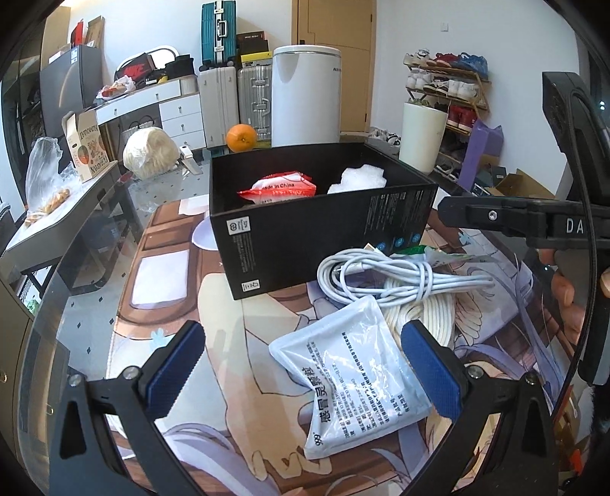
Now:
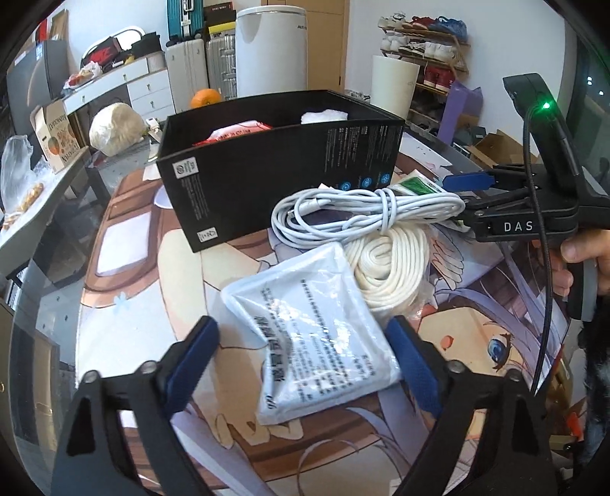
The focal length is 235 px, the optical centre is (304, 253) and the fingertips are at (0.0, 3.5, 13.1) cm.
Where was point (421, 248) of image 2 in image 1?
[449, 314]
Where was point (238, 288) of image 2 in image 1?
[285, 342]
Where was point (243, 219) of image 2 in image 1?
[284, 273]
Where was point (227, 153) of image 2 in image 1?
[277, 215]
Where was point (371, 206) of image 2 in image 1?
[410, 278]
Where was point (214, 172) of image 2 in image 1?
[264, 231]
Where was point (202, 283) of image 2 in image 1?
[244, 331]
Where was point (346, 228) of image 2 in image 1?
[385, 296]
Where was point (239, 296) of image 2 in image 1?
[287, 350]
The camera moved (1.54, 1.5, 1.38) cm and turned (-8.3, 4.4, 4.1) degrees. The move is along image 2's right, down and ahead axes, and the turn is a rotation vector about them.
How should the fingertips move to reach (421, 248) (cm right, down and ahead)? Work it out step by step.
Match in image 1: (449, 314)
Lens distortion: too large to triangulate
Depth by eye ~ 12.9 cm
Right of the camera ~ 7.0 cm
Down from the camera ~ -0.3 cm
From the fingertips = (right, down, depth) - fingertips = (7.0, -0.3, 12.9) - (0.0, 3.5, 13.1) = (7.0, -3.8, -0.2) cm
Between the fingers? no
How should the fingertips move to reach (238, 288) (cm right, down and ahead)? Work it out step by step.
Match in image 1: (285, 342)
Lens distortion: small
With the camera's turn undone = (285, 342) rotated by (8.3, -4.4, -4.1) degrees = (273, 307)
Shift in x = 273 - 238 = 35 px
Pixels from centre = 273 - 304 = -31 px
Depth = (focal length * move right - pixels from centre * move ahead) / shift = (235 * 1.54 - (-31) * 1.38) / 35 = (361.9 - (-42.78)) / 35 = 404.68 / 35 = 11.6 cm
Right of the camera ~ -3.4 cm
Down from the camera ~ 1.8 cm
From the fingertips = (right, down, depth) - fingertips = (-3.4, 1.8, 11.6) - (0.0, 3.5, 13.1) = (-3.4, -1.7, -1.5) cm
Between the fingers? no
